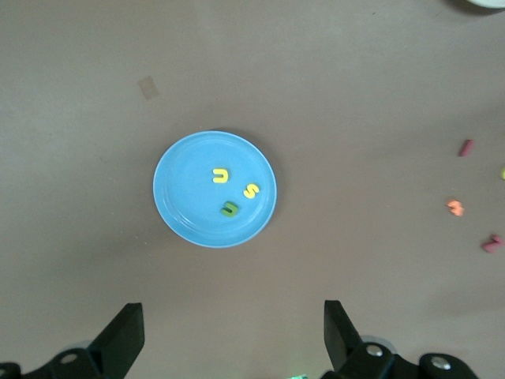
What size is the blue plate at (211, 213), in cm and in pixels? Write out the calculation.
Physical span ≈ 19.8 cm
Edges: (171, 146), (258, 232)
Span in pixels = √((258 − 171)² + (232 − 146)²) = 122 px
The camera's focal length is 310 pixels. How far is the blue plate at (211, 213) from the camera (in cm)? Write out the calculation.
Depth = focal length × physical span / span in pixels = 310 × 19.8 / 122 = 50.3 cm
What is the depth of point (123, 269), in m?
0.563
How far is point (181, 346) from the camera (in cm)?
62.6
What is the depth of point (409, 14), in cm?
43.6
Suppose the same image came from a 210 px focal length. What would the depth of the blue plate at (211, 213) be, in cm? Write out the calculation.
Depth = focal length × physical span / span in pixels = 210 × 19.8 / 122 = 34.1 cm
